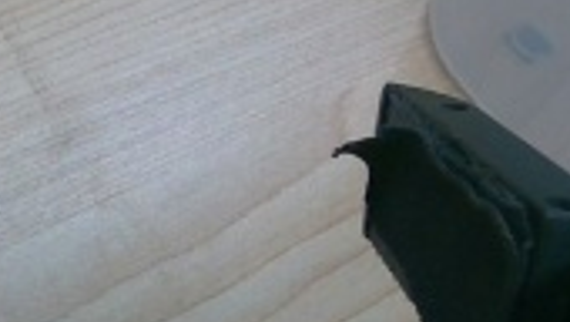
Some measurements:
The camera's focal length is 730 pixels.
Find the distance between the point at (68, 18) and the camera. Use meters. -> 0.184
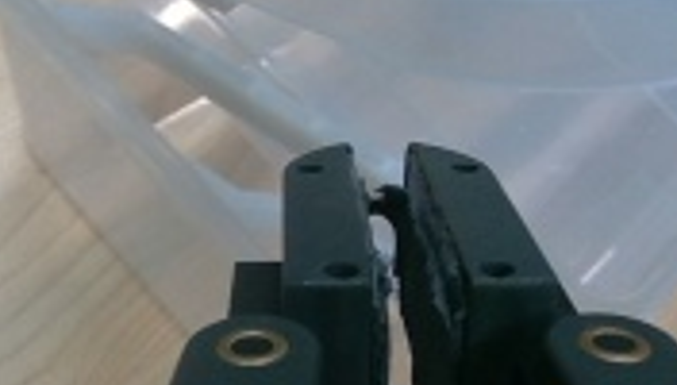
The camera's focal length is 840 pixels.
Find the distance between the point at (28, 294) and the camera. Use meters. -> 0.259
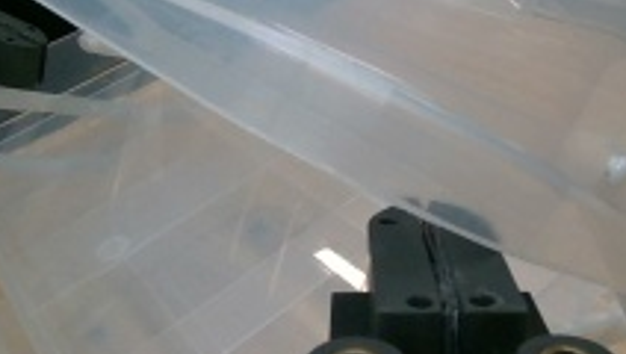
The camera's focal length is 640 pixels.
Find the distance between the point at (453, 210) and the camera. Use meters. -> 0.092
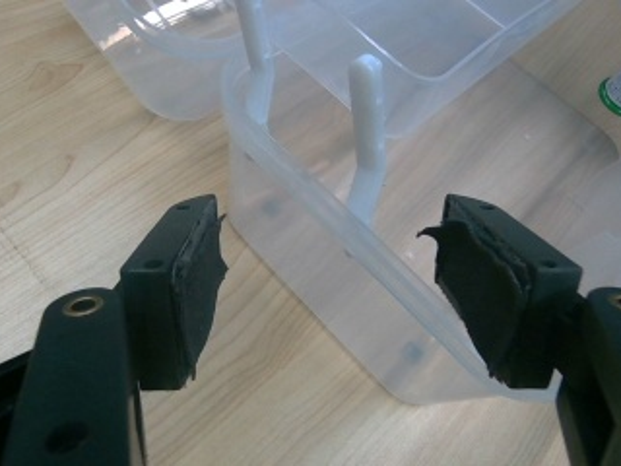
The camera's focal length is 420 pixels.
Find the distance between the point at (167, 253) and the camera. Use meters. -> 0.080
